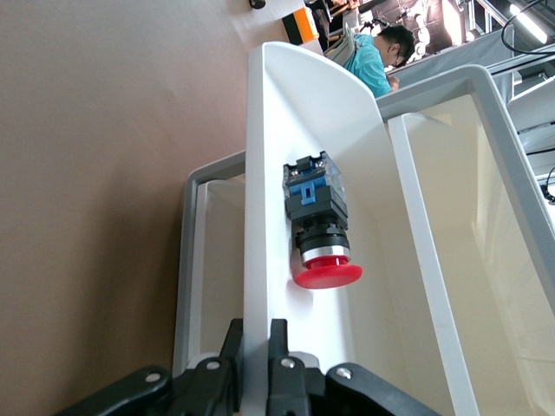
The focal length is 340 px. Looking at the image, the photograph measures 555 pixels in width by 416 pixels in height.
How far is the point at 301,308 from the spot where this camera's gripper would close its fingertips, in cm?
5.0

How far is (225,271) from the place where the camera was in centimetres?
34.1

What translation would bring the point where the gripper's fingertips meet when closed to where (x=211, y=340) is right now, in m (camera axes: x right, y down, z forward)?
(-0.051, 0.053, 0.135)

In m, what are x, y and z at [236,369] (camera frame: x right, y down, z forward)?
(-0.017, 0.060, 0.126)

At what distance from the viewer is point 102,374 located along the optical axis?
9.05 inches

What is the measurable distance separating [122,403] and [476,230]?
20.15 inches

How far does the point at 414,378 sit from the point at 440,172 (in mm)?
204

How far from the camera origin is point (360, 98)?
0.270m

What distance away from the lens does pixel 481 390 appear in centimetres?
44.5

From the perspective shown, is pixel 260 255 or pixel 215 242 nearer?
pixel 260 255

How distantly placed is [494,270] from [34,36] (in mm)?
565

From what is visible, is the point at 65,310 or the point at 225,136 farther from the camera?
the point at 225,136

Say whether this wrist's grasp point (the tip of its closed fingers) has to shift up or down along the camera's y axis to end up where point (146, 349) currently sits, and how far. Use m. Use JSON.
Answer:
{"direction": "down", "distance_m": 0.048}

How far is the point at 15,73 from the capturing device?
0.224 meters

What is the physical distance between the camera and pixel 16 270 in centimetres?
19.7

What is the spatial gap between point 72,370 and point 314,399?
18.3 centimetres

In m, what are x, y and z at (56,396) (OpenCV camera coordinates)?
(-0.135, 0.112, 0.202)

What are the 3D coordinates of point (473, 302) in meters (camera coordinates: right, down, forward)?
(0.279, 0.132, 0.482)

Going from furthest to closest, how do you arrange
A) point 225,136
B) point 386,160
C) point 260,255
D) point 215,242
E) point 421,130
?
point 225,136
point 215,242
point 386,160
point 421,130
point 260,255

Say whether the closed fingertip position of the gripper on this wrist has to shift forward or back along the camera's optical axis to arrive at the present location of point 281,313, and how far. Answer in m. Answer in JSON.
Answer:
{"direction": "forward", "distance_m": 0.020}

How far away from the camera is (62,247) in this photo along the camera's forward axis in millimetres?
225

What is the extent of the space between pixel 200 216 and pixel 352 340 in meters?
0.181

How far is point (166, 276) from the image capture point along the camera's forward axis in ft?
1.001

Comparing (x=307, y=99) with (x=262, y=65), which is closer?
(x=262, y=65)

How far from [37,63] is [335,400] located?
0.287 metres

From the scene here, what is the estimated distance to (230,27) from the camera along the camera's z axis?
56.4 cm

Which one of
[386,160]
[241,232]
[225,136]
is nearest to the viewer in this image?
[386,160]
